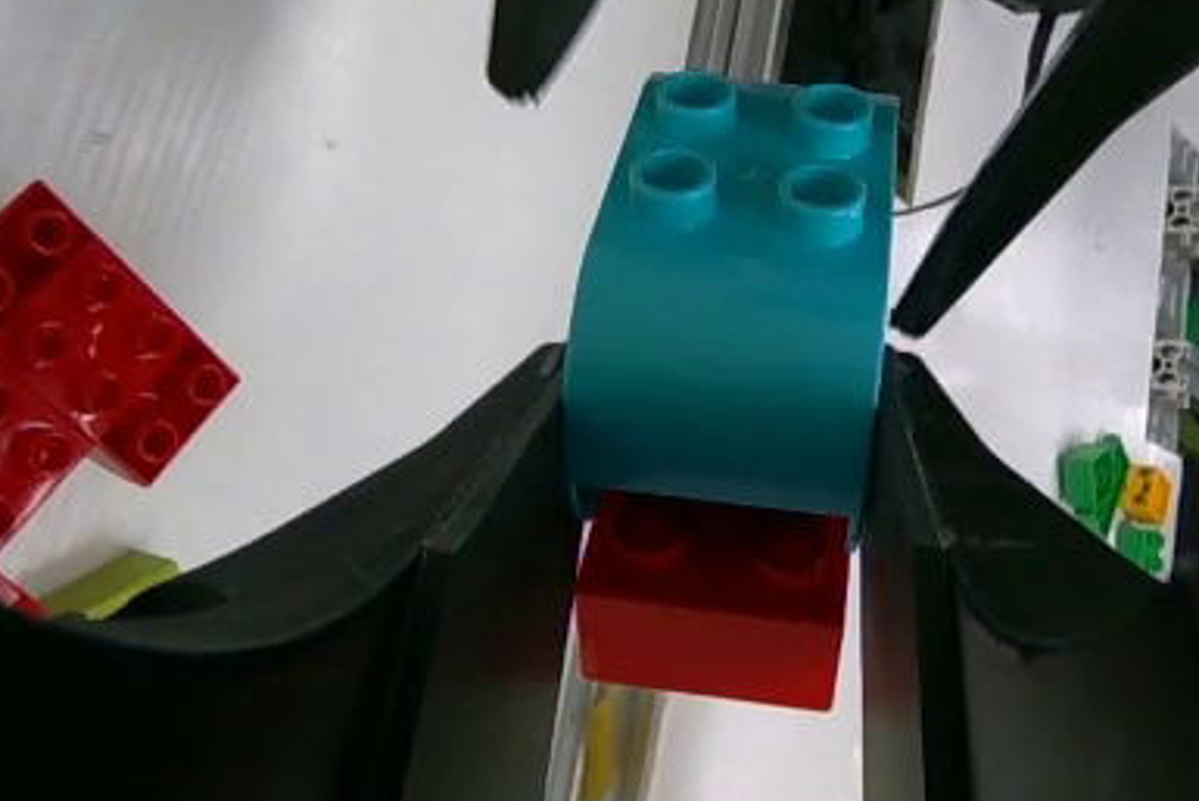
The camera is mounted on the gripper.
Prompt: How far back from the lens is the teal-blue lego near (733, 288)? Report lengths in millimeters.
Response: 124 millimeters

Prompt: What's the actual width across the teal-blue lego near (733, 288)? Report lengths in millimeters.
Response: 31 millimeters

